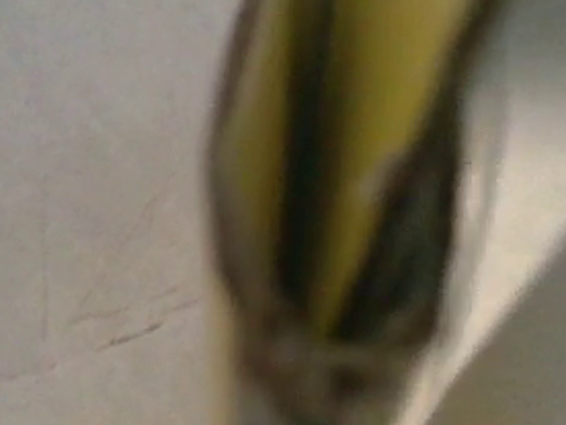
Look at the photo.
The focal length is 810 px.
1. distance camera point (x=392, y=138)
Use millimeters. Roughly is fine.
102 millimeters
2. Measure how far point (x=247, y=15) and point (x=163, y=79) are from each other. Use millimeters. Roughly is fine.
15 millimeters
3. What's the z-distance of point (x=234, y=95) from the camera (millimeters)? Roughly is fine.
118 millimeters
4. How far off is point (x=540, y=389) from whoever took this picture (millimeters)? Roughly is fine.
127 millimeters
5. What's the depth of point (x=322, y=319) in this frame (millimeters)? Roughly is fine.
107 millimeters
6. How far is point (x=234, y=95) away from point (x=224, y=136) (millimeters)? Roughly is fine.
6 millimeters
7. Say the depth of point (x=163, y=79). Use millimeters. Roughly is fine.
116 millimeters
